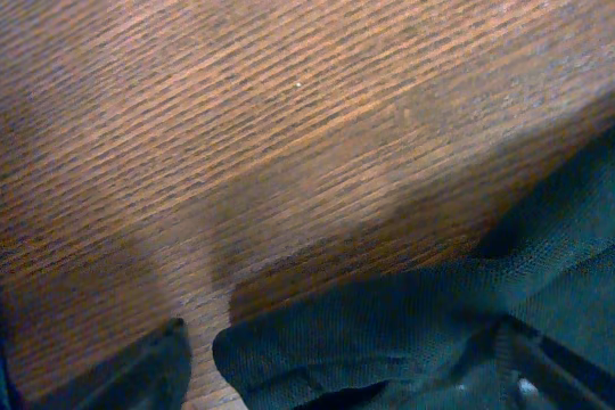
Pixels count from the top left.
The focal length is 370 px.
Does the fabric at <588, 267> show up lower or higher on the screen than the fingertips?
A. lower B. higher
B.
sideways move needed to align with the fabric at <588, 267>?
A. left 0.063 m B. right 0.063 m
B.
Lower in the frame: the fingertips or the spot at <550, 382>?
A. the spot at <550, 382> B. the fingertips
A.
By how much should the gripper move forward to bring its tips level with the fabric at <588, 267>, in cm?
0.7 cm.
